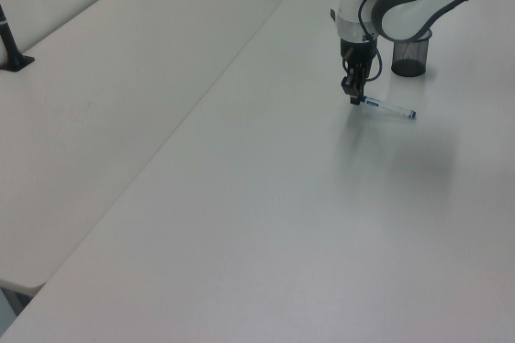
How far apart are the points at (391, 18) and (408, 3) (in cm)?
3.8
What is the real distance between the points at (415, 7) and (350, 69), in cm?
25.2
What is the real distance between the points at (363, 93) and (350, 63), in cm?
11.9
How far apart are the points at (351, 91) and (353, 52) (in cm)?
8.7
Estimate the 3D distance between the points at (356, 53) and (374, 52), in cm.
4.0
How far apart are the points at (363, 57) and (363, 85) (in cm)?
11.9
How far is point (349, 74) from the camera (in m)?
1.148
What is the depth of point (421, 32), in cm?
95.5
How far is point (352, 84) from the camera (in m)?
1.138
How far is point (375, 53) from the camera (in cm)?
113.4
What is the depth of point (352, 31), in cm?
107.7
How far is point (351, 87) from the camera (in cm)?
114.1
